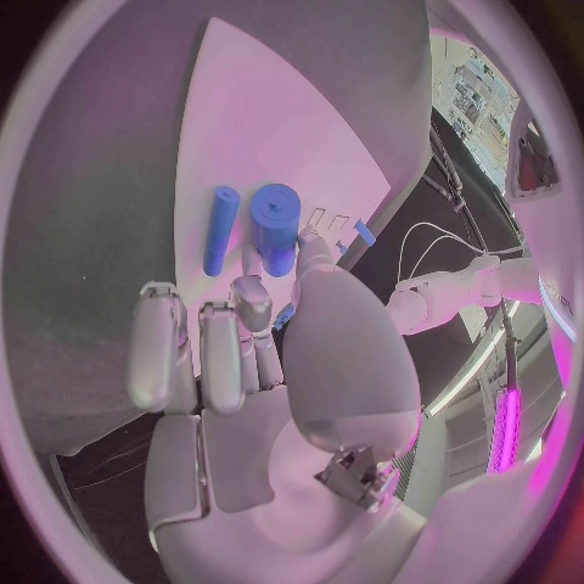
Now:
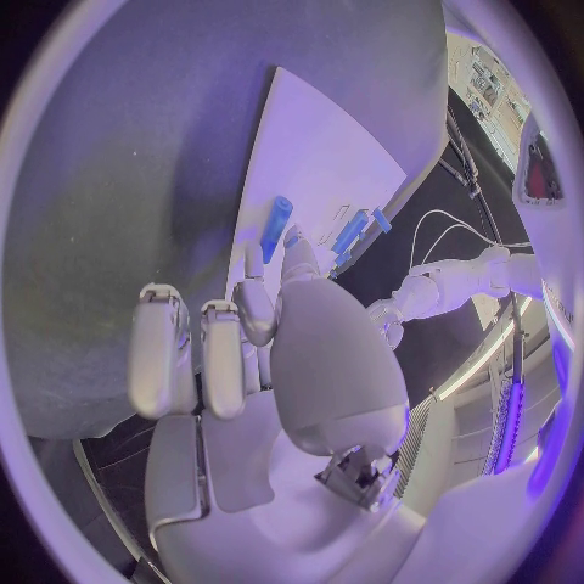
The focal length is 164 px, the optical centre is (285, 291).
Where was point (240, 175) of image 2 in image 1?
[175, 156]
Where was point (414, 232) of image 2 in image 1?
[400, 247]
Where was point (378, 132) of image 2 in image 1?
[357, 124]
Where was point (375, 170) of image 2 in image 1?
[355, 173]
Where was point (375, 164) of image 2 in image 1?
[355, 165]
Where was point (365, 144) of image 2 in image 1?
[342, 136]
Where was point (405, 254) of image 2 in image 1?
[390, 272]
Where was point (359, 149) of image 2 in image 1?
[334, 140]
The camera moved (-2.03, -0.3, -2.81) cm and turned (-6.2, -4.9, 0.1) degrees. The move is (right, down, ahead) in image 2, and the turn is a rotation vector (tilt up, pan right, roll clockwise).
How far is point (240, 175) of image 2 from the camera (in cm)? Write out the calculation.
Same point in image 1: (175, 156)
Lens distortion: too large to triangulate
Estimated depth ≈ 8.2 cm
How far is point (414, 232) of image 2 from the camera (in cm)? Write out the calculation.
Same point in image 1: (400, 247)
Lens distortion: too large to triangulate
Estimated depth ≈ 59.2 cm
